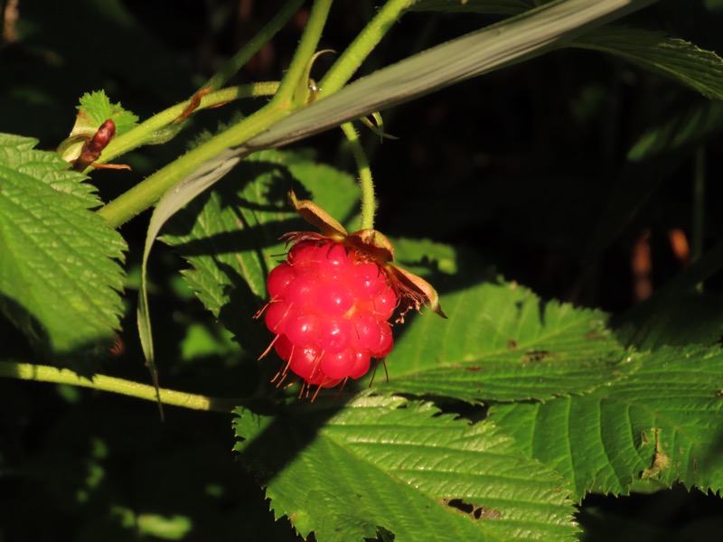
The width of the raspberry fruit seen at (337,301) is 0.018m.
